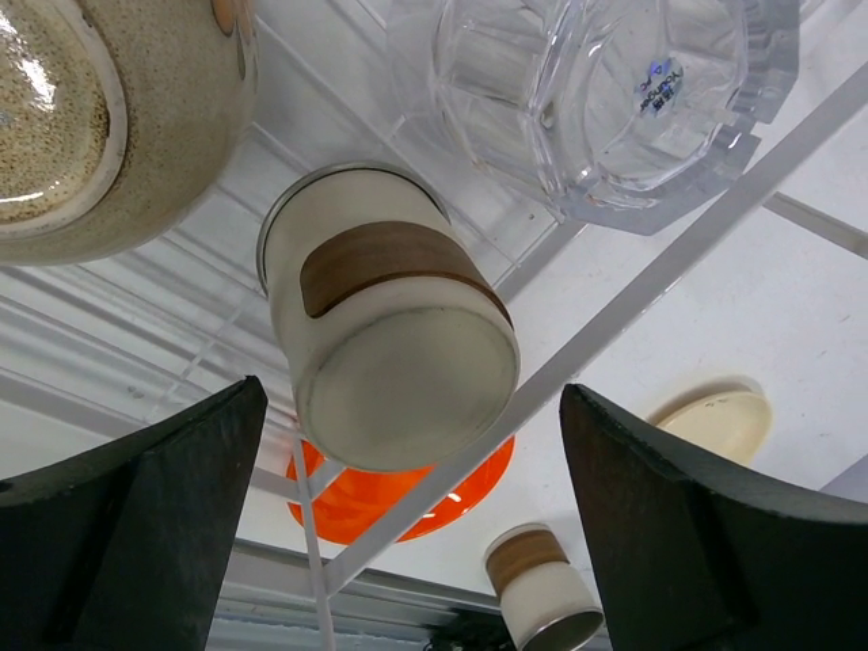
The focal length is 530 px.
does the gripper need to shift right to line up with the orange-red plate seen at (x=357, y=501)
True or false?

False.

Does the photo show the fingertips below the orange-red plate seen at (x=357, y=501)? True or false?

False.

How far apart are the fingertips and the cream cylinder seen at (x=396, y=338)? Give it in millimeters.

The distance from the fingertips to the cream cylinder seen at (x=396, y=338) is 24 millimeters.

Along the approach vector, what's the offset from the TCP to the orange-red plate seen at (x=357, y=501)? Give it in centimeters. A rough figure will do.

In the gripper's forward direction, the gap from the tips to the orange-red plate seen at (x=357, y=501) measures 5 centimeters.

